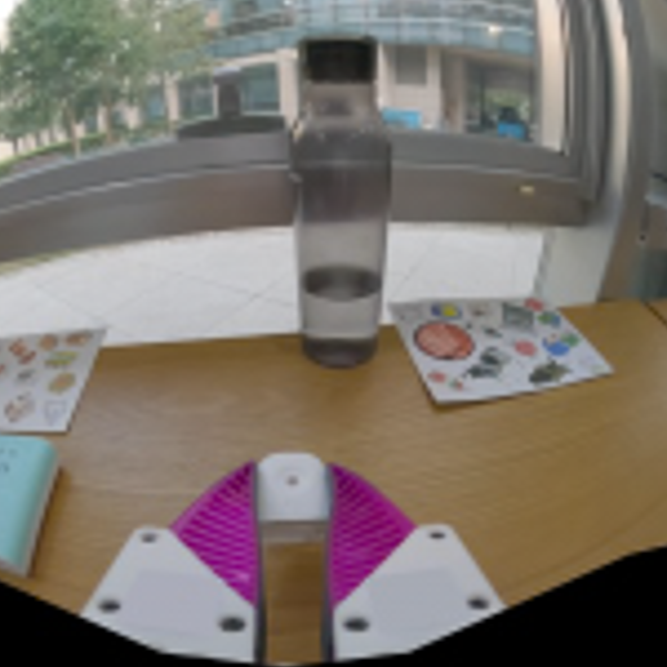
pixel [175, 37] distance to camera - 29.2 cm
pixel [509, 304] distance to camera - 41.1 cm
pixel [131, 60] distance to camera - 29.5 cm
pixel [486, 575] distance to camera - 17.2 cm
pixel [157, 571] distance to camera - 7.5 cm
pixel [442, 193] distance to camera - 37.9 cm
